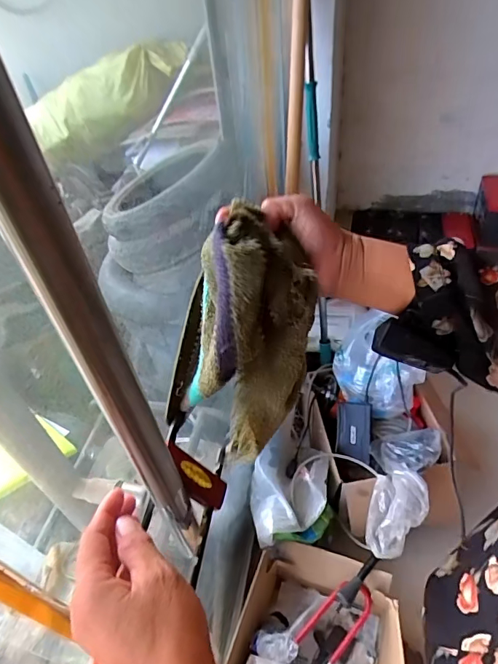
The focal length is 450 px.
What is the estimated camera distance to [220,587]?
1102mm

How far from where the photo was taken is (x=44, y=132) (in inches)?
81.32

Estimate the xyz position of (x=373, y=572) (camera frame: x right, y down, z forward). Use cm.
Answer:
(30.3, 58.4, 108.6)

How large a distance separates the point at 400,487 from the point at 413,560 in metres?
0.334

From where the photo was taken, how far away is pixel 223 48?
105.0cm

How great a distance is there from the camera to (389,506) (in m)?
1.068

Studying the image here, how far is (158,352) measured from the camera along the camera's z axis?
4.312ft

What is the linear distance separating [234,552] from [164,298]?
0.677 meters

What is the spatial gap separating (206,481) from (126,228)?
28.34 inches

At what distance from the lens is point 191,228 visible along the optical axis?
101.0 centimetres

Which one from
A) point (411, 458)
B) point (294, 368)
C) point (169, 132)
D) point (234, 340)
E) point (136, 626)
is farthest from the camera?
point (169, 132)

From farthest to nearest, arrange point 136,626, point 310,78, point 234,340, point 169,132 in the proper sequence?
point 169,132, point 310,78, point 234,340, point 136,626

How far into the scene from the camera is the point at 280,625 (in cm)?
112.3

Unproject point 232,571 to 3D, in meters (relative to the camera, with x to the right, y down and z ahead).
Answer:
(-0.041, 0.607, 1.132)

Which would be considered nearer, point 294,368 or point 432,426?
point 294,368

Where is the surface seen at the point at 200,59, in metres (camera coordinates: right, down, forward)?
(-0.173, -0.973, 1.598)

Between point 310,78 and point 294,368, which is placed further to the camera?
point 310,78

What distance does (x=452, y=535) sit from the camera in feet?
4.159

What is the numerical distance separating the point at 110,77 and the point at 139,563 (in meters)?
1.943

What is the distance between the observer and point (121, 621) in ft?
0.830

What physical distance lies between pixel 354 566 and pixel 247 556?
0.890 feet

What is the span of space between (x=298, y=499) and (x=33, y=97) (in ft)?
7.082
